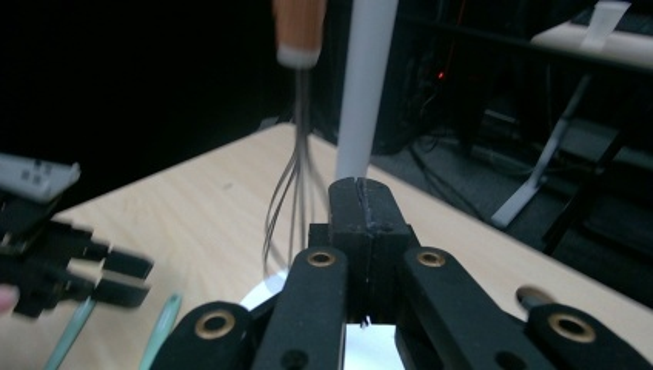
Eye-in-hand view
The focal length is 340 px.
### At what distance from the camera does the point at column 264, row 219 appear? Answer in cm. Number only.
49.0

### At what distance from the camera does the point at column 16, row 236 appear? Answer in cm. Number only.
24.4

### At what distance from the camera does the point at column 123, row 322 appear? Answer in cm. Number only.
35.3

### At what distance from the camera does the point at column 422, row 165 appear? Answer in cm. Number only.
174.6

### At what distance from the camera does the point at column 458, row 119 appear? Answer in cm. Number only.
173.1

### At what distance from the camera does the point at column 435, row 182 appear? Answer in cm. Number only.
164.5

